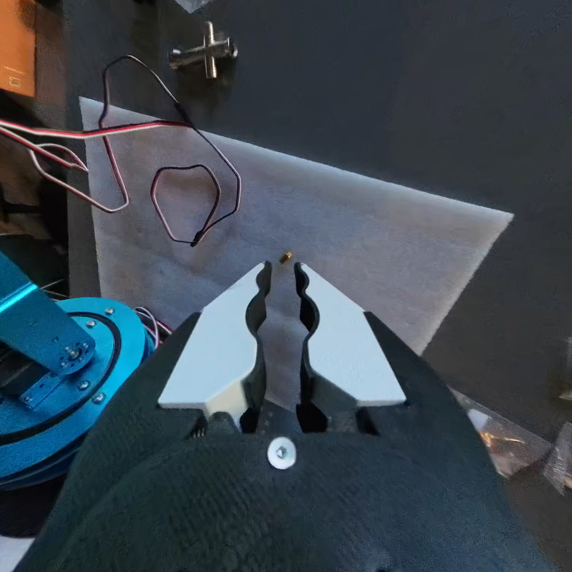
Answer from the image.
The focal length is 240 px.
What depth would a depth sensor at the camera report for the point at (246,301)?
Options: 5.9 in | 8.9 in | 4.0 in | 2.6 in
4.0 in

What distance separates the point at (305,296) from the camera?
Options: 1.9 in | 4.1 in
4.1 in

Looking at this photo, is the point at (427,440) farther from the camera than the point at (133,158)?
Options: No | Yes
No

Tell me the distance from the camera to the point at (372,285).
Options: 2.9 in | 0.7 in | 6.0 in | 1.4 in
6.0 in

